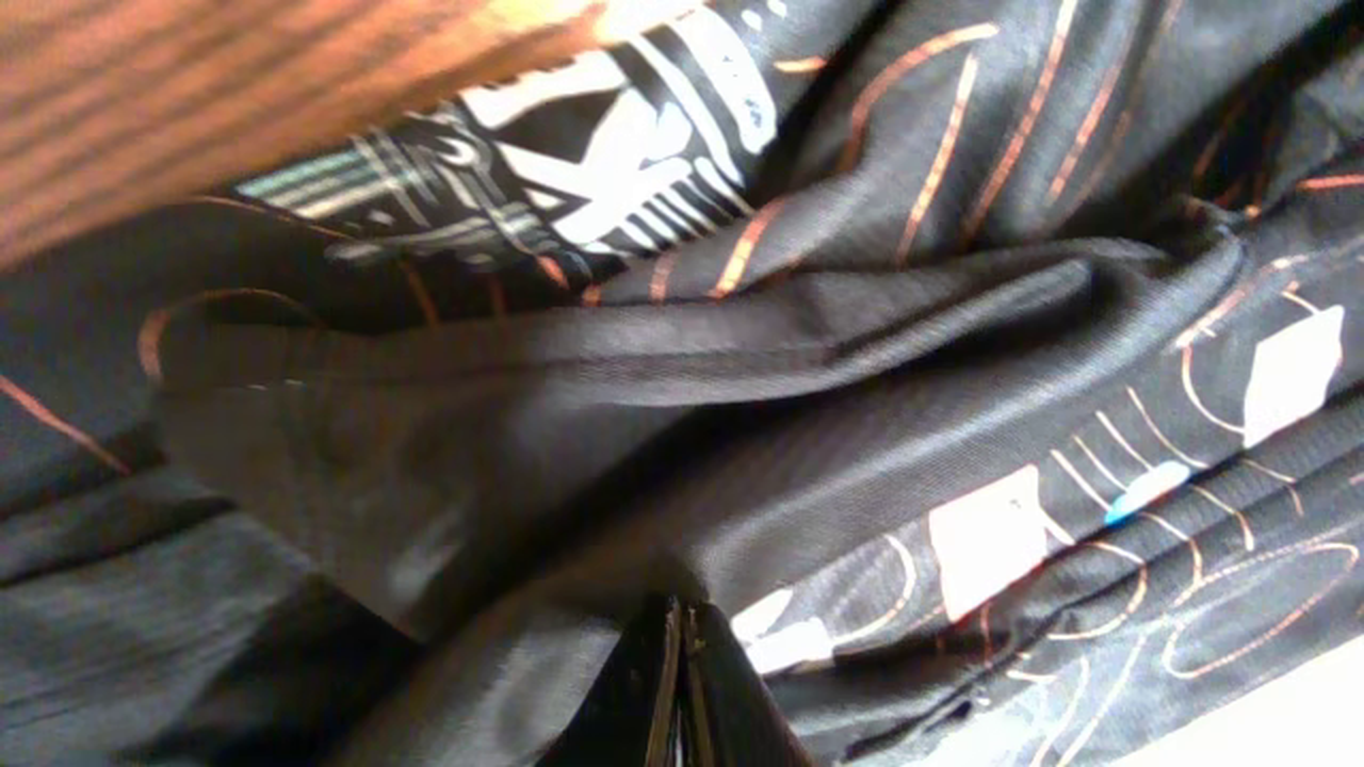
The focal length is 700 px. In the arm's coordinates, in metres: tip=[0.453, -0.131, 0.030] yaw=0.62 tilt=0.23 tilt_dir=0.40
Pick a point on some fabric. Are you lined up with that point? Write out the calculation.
Fabric: at (821, 316)
Going straight down, the gripper lands at: (636, 480)
Gap right in the image ≈ 0.021 m
Gap up in the image ≈ 0.040 m
Image right, in the arm's axes = (cos(yaw), sin(yaw)) = (cos(0.62), sin(0.62)) = (0.814, 0.581)
Image up, in the arm's axes = (-sin(yaw), cos(yaw)) = (-0.581, 0.814)
Move = gap right · image right + gap up · image up = 0.021 · (0.814, 0.581) + 0.040 · (-0.581, 0.814) = (-0.006, 0.045) m
New position = tip + move = (0.453, -0.131) + (-0.006, 0.045) = (0.447, -0.086) m
Length of the move = √((-0.006)² + 0.045²) = 0.045 m
Lined up (within 0.02 m)? 0.045 ≥ 0.02, so no
